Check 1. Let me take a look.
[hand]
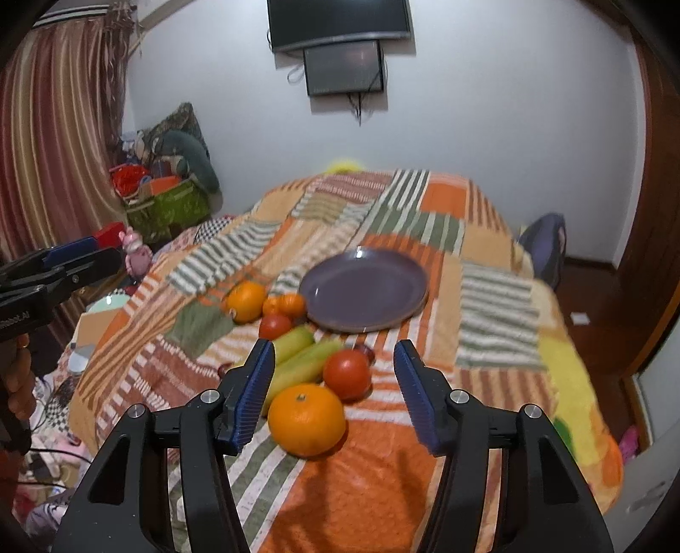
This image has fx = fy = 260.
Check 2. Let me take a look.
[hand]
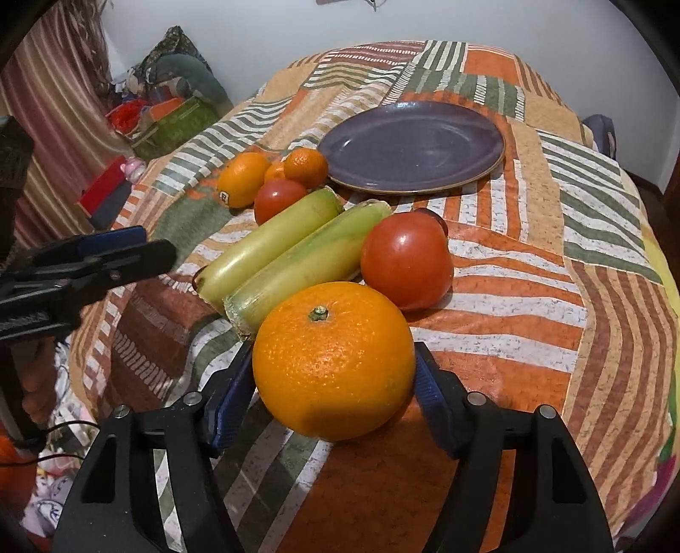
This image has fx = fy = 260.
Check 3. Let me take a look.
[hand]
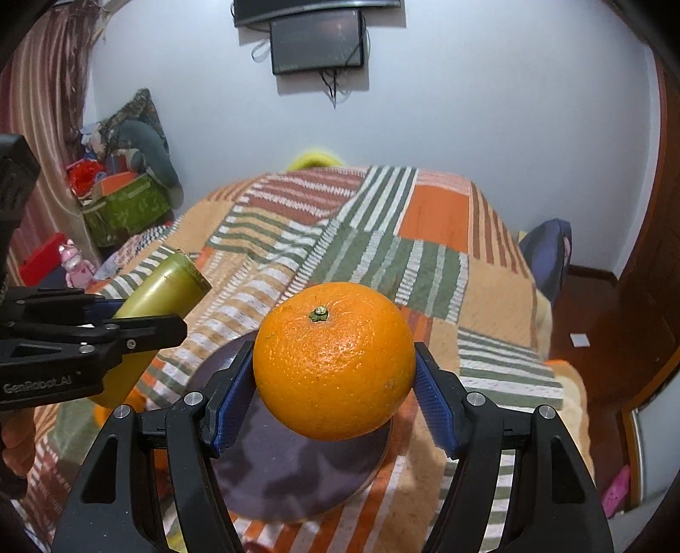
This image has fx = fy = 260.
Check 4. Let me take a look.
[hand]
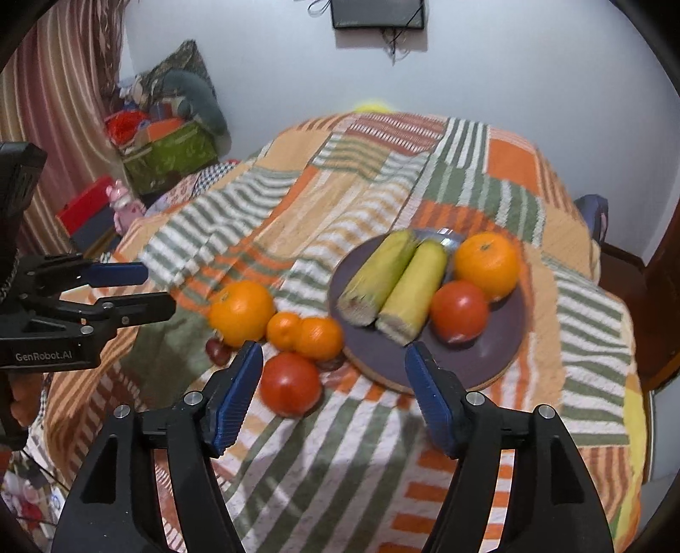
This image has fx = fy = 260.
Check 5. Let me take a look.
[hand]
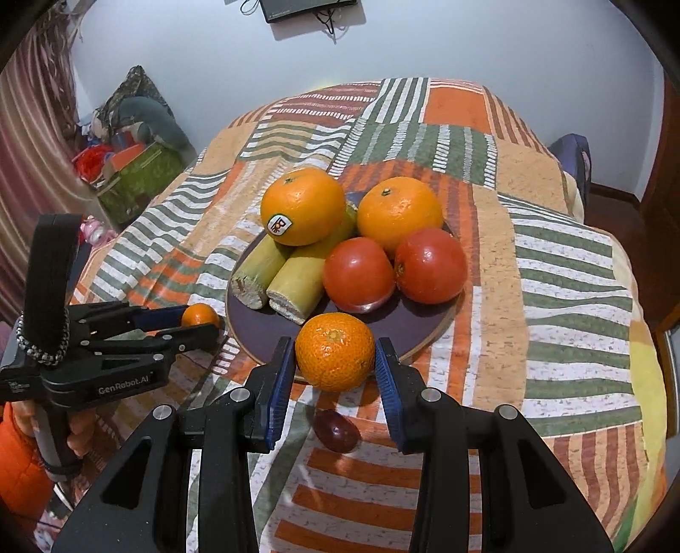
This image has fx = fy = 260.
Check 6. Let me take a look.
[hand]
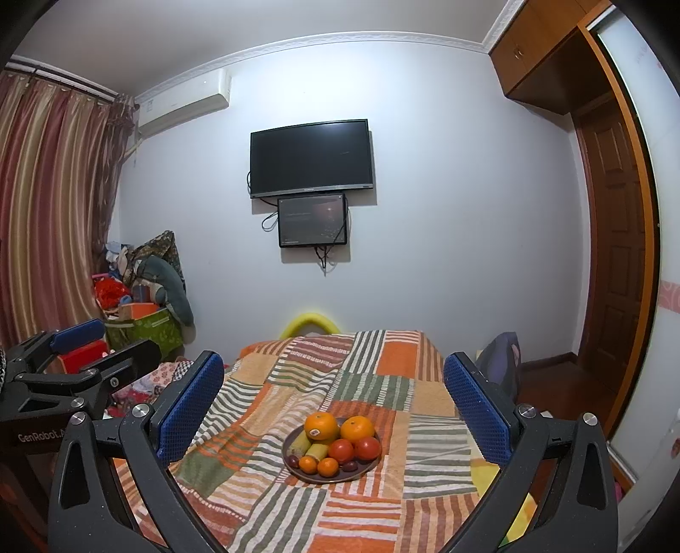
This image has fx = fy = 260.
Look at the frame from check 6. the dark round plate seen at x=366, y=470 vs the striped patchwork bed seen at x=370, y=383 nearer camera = dark round plate
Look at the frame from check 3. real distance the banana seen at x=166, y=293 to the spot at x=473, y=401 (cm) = 15.4
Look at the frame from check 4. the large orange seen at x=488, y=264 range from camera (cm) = 19.8
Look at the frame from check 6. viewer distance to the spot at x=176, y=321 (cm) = 161.9
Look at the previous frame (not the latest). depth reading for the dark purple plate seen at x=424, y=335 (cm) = 14.7
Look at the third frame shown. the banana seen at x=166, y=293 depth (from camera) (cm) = 12.7
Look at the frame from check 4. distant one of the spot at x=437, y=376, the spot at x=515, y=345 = spot at x=515, y=345
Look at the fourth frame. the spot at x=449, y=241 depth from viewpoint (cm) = 26.7
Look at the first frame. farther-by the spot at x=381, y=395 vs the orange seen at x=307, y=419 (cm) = 5.5
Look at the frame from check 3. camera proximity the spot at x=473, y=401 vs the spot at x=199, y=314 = spot at x=473, y=401
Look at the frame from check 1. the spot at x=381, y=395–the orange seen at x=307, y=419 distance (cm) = 8.8
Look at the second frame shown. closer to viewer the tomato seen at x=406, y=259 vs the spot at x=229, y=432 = spot at x=229, y=432
